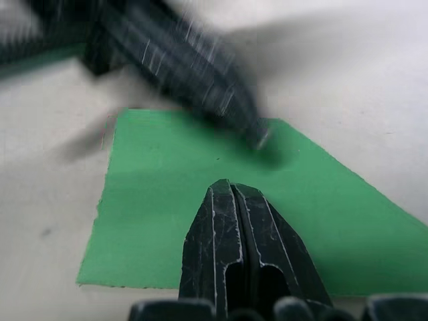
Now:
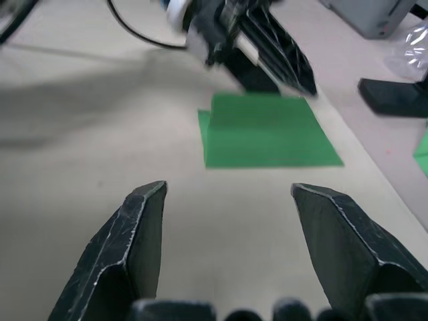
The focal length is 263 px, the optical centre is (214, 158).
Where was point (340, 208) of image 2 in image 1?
on the gripper
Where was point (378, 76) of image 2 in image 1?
out of view
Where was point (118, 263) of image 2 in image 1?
on the gripper
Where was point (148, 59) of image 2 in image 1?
out of view
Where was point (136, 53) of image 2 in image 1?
out of view
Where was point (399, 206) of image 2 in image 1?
out of view
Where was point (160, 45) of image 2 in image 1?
out of view
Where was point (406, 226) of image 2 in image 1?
out of view
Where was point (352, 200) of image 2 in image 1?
on the gripper
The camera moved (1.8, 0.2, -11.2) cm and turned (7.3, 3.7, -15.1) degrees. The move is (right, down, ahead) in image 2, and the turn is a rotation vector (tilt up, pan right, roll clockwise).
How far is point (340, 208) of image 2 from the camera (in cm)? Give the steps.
In image 1: it moves with the camera, so can't triangulate
Estimated depth ≈ 7.2 cm
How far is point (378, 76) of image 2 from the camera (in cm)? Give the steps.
In image 1: out of view, so can't triangulate
Estimated depth ≈ 38.2 cm
